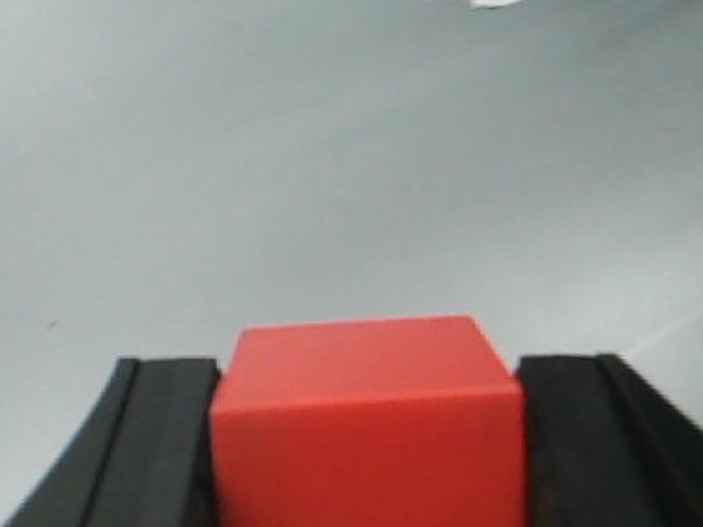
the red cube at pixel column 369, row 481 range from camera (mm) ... 113
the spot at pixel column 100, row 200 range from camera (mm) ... 1251
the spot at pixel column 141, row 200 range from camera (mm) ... 1245
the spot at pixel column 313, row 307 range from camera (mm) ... 1158
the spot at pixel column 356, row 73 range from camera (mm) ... 1296
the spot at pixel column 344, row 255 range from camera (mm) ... 1182
